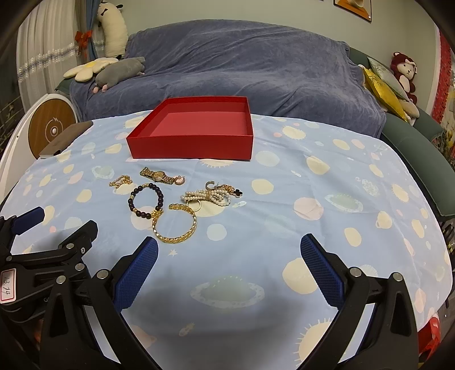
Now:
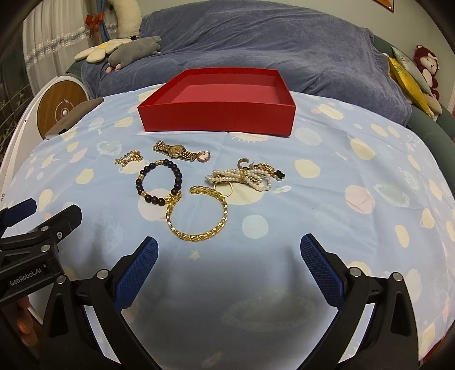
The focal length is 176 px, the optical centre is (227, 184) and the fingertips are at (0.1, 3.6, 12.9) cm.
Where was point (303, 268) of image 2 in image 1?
[252, 261]
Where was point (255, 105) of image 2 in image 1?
[221, 137]
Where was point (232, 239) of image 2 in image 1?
[199, 241]
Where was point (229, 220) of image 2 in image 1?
[198, 228]
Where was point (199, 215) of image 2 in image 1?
[176, 225]
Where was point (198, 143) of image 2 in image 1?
[176, 169]
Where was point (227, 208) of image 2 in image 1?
[196, 219]
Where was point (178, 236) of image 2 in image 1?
[161, 240]
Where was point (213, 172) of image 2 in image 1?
[186, 192]
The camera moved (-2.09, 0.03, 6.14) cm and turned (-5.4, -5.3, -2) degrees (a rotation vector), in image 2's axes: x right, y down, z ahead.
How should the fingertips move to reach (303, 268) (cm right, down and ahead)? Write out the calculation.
In image 1: (252, 261)
Lens distortion: too large to triangulate
Depth by eye ≈ 12.6 cm
Right of the camera ≈ 6.3 cm
Down from the camera ≈ 7.0 cm
Offset = (right, down, depth) − fingertips = (6.3, 7.0, 12.6) − (0.1, 3.6, 12.9) = (6.2, 3.4, -0.3) cm
Between the fingers? no
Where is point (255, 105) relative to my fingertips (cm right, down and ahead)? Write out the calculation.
In image 1: (221, 137)
Lens distortion: too large to triangulate
Depth by eye ≈ 21.3 cm
Right of the camera ≈ 3.7 cm
Down from the camera ≈ -10.5 cm
Offset = (right, down, depth) − fingertips = (3.7, -10.5, 21.3) − (0.1, 3.6, 12.9) = (3.6, -14.1, 8.4) cm
Between the fingers? no
